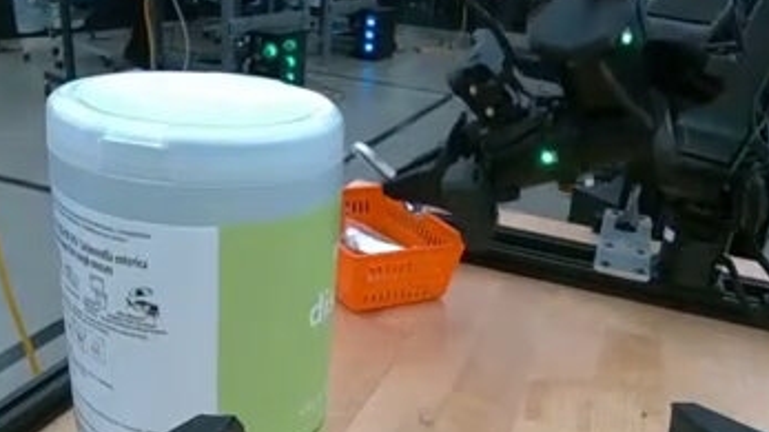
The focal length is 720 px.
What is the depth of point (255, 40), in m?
4.407
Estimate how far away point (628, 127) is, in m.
0.479
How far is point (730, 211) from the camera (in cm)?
61.6
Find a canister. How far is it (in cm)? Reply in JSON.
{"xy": [193, 328], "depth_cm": 24.9}
